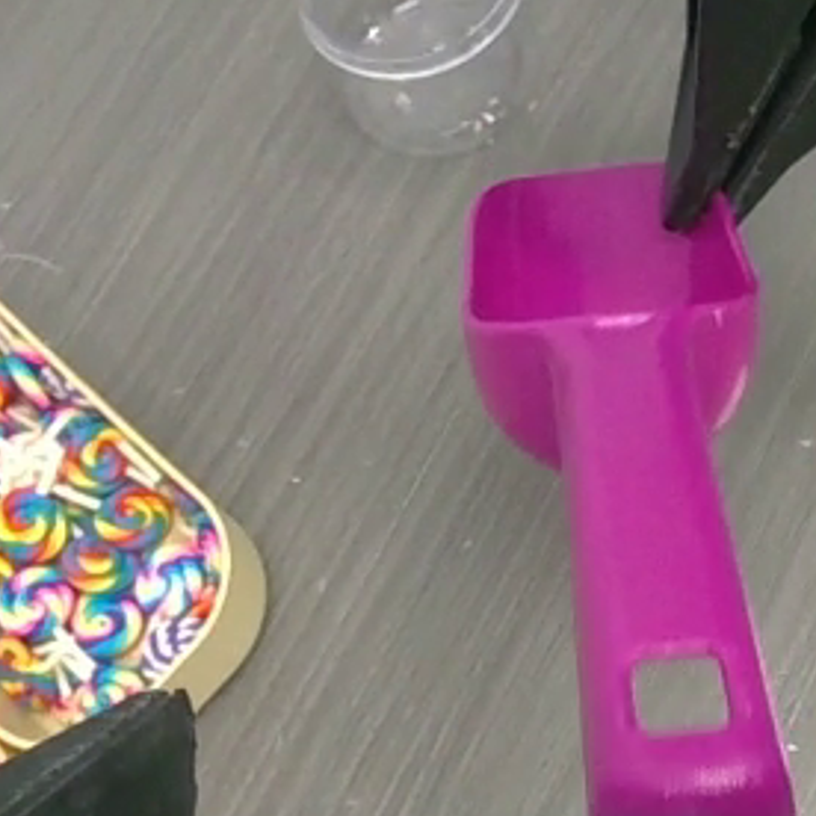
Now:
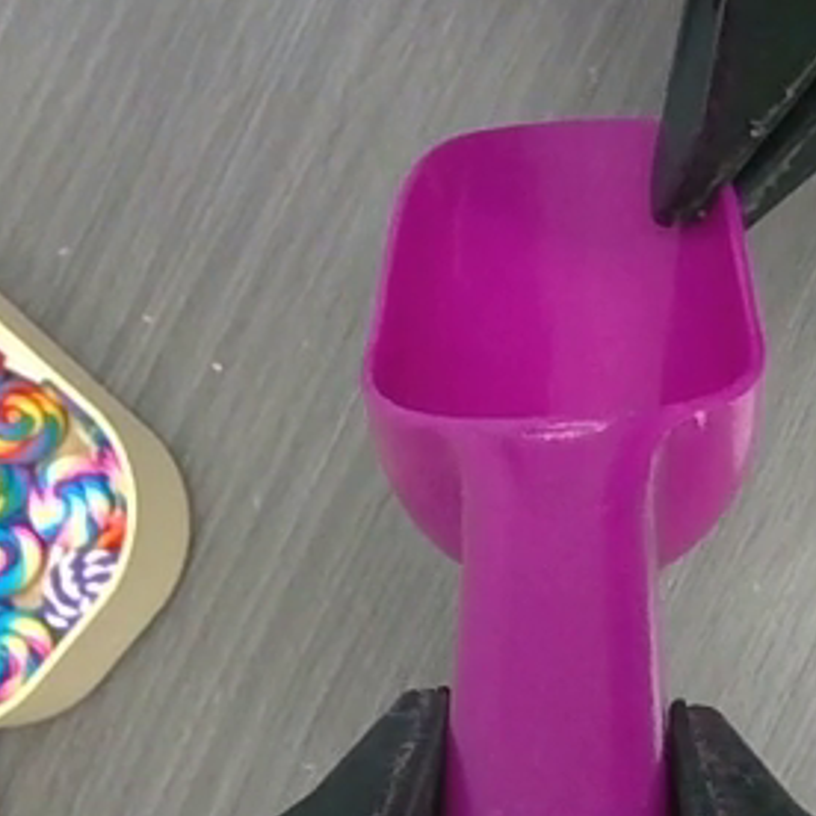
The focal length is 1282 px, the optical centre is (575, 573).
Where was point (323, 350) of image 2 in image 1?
[382, 467]
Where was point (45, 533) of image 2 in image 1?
[147, 606]
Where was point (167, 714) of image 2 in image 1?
[235, 758]
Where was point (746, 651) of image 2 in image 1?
hidden
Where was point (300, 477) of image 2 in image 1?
[358, 566]
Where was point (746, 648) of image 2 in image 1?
hidden
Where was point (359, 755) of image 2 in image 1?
on the gripper
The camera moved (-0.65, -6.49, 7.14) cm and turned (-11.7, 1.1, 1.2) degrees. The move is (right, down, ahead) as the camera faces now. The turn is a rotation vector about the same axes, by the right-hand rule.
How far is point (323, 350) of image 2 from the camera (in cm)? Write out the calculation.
Match in image 1: (382, 467)
Lens distortion: small
Corrected for the turn = (382, 467) rotated by (11.7, -1.1, -1.2) degrees = (344, 199)
Disparity in y = 199 - 350 = -151 px
Pixels from centre = 199 - 573 = -374 px
Depth = (focal length * move down - pixels from centre * move ahead) / disparity = (1282 * (-6.49) - (-374) * 7.14) / (-151) = (-8320.18 - (-2670.36)) / (-151) = -5649.82 / (-151) = 37.4 cm
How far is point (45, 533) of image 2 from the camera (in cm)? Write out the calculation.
Match in image 1: (147, 606)
Lens distortion: small
Corrected for the turn = (147, 606) rotated by (11.7, -1.1, -1.2) degrees = (111, 351)
Disparity in y = 351 - 533 = -182 px
Pixels from centre = 351 - 573 = -222 px
Depth = (focal length * move down - pixels from centre * move ahead) / disparity = (1282 * (-6.49) - (-222) * 7.14) / (-182) = (-8320.18 - (-1585.08)) / (-182) = -6735.1 / (-182) = 37.0 cm
